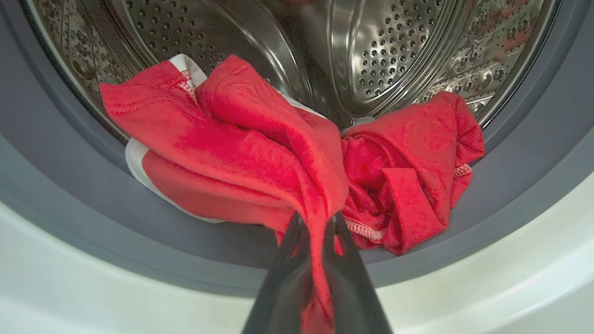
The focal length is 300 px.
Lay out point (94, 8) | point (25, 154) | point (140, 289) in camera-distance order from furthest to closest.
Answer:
point (94, 8) → point (140, 289) → point (25, 154)

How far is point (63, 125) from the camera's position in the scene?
163mm

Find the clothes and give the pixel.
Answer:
(222,133)

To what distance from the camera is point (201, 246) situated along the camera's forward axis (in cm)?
18.4

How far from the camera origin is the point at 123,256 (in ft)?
0.54

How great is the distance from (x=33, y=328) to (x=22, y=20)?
6.61 inches

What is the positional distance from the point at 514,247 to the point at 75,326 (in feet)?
0.93

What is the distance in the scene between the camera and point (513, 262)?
0.19 m

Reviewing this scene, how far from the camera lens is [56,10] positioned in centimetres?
32.4

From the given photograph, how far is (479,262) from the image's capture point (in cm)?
18.8

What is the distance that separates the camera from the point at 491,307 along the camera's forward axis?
209mm

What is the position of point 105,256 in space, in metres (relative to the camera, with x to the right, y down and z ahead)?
(-0.099, 0.047, 0.163)

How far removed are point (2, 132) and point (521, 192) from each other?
24.6cm

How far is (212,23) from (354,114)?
0.785 ft

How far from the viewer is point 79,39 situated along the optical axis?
1.153 ft

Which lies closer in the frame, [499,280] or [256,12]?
[499,280]

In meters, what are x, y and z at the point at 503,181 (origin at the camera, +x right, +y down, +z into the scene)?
(0.125, 0.009, 0.170)

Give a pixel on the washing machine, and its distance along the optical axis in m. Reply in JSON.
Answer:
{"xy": [550, 195], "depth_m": 0.156}

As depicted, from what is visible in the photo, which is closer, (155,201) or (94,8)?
(155,201)
